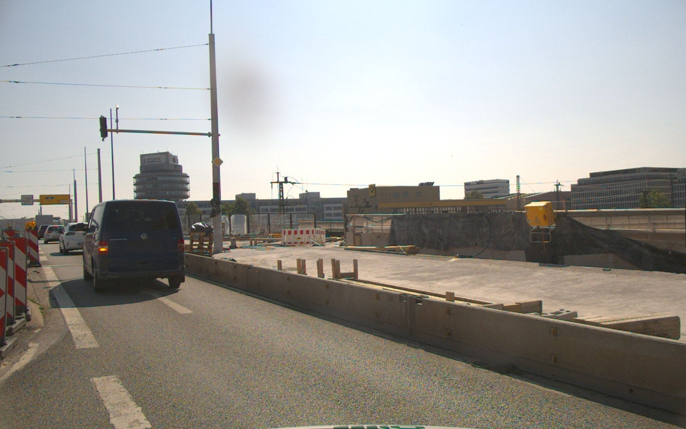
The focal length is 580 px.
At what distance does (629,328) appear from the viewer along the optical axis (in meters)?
5.55

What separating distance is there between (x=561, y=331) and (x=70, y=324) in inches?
282

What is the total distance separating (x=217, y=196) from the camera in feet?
89.4

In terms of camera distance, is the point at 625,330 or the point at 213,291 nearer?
the point at 625,330

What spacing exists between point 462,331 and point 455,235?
1453 centimetres

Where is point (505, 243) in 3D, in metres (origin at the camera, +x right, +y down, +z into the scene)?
(5.10, 1.01, 18.81)

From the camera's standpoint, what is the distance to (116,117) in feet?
83.0

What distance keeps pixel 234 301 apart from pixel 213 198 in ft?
55.1

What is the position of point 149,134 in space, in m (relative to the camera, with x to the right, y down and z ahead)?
(-9.00, -3.31, 26.05)

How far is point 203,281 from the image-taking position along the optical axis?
14644 millimetres

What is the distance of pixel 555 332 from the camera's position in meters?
5.49

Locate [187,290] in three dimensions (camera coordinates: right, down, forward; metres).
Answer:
(-3.63, 1.70, 12.96)

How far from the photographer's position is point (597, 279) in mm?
12550

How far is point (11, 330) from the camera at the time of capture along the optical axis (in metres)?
6.86

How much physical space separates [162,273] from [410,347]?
270 inches

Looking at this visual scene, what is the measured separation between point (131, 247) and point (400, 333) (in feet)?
21.9

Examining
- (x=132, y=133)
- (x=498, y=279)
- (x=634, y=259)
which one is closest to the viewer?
(x=498, y=279)

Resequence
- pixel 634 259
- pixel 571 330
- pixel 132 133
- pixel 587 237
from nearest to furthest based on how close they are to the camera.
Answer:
pixel 571 330
pixel 634 259
pixel 587 237
pixel 132 133

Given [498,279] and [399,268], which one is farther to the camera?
[399,268]

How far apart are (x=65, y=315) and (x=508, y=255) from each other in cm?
1353

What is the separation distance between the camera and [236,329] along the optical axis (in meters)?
8.18

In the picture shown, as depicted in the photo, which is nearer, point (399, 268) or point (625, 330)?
point (625, 330)

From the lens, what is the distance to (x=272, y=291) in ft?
37.2
